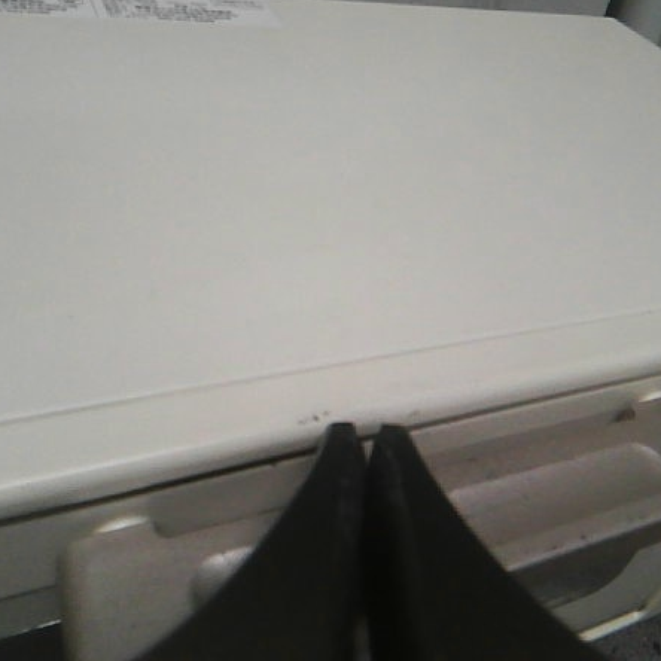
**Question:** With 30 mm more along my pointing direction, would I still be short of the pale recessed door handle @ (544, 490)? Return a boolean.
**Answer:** False

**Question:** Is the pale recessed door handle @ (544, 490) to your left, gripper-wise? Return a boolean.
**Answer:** False

